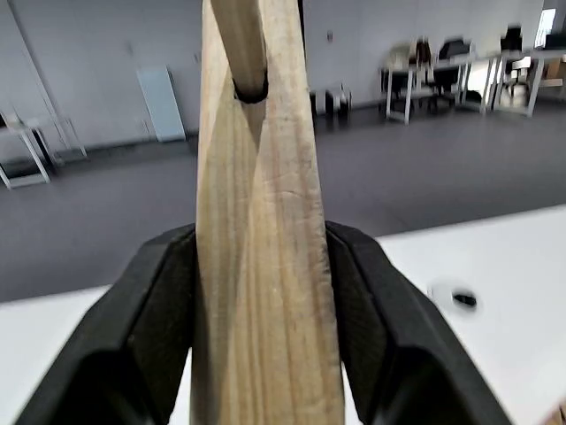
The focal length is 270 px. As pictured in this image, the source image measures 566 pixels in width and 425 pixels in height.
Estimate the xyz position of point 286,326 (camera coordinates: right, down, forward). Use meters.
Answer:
(0.001, 0.028, 0.072)

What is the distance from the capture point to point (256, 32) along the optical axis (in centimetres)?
7.3

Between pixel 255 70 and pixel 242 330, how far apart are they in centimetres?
7.8

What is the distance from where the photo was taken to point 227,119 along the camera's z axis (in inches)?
3.54

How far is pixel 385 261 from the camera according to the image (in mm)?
67

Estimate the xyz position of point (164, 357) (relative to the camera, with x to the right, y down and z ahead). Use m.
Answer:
(-0.027, 0.031, 0.063)

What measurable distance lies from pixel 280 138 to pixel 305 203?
23 mm

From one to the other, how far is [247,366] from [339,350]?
0.026m

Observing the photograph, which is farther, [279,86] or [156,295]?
[279,86]

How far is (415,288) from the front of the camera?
6.1 centimetres

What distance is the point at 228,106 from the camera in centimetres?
9.1

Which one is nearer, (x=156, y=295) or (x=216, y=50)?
(x=156, y=295)

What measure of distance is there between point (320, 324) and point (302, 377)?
1.4 cm

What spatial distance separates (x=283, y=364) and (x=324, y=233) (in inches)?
1.46

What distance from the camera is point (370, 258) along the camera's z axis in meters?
0.068

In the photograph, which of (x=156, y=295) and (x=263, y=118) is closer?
(x=156, y=295)

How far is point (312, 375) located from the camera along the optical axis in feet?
0.227

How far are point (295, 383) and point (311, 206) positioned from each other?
0.158 feet

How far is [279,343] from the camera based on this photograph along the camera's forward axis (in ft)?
0.234

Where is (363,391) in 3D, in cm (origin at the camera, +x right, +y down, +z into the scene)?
(2.0, 4.0, 6.3)

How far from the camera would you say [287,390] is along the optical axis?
0.069m
